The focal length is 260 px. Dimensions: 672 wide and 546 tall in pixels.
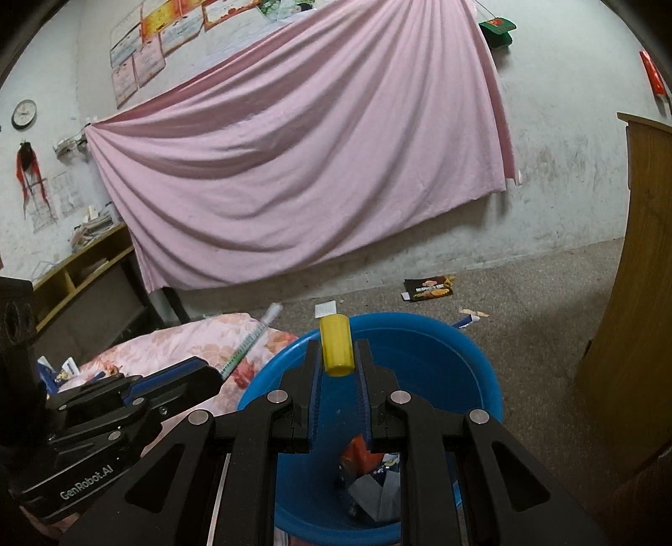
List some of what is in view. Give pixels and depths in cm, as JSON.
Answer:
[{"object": "red-orange snack packet", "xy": [361, 457], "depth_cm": 36.0}, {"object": "short ribbed yellow plastic cap", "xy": [336, 346], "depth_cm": 11.6}]

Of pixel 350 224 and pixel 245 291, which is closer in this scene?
pixel 350 224

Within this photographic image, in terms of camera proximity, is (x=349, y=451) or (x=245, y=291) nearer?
(x=349, y=451)

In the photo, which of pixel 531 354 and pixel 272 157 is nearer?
pixel 531 354

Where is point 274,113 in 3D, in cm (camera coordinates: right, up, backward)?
(-21.7, 61.7, -79.5)

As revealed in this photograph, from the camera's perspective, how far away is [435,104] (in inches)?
27.59

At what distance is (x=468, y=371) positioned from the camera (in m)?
0.214

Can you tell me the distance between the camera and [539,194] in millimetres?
847

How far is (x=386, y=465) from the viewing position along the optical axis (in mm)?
335

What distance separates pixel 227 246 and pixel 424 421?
3.564ft

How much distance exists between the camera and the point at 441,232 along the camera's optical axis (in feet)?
3.327

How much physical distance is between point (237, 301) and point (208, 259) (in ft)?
1.076

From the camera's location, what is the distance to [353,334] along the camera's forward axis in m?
0.322

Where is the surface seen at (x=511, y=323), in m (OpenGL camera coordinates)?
(0.638, -0.152, -0.755)

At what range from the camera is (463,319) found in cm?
85.3

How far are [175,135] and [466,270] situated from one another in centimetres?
144.5

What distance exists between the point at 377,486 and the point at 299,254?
0.855 m

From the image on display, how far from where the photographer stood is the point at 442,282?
3.526 feet
